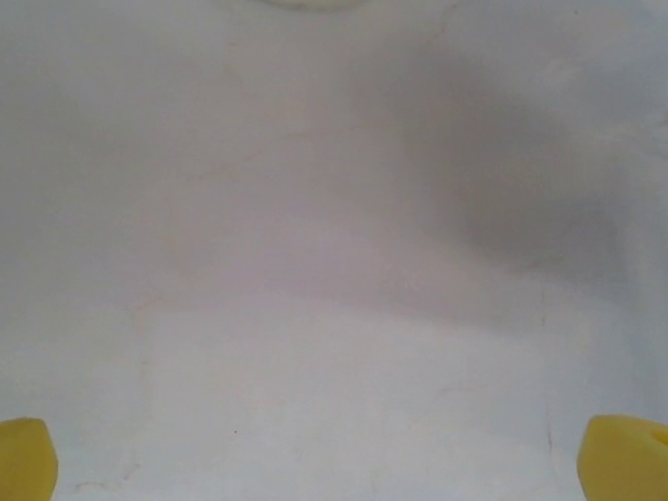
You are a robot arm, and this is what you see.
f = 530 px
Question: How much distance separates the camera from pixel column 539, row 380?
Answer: Relative to the camera, pixel column 539, row 380 sits at a depth of 0.331 m.

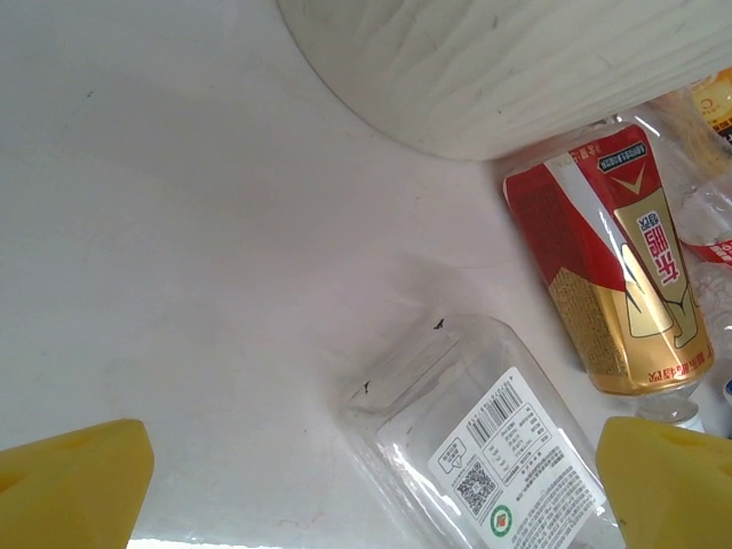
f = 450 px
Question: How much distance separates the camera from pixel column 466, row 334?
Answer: Relative to the camera, pixel column 466, row 334 sits at a depth of 0.206 m.

